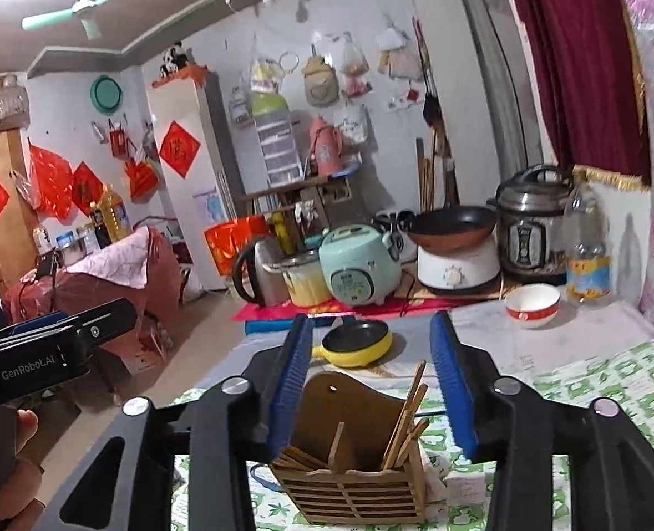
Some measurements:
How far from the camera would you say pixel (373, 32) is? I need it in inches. About 76.8 inches.
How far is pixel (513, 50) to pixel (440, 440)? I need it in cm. About 228.9 centimetres.
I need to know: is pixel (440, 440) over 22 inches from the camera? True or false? False.
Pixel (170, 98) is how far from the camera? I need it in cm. About 217.9 centimetres.
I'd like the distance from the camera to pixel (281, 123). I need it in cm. About 203.7 centimetres.
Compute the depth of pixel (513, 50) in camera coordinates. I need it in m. About 1.643 metres.
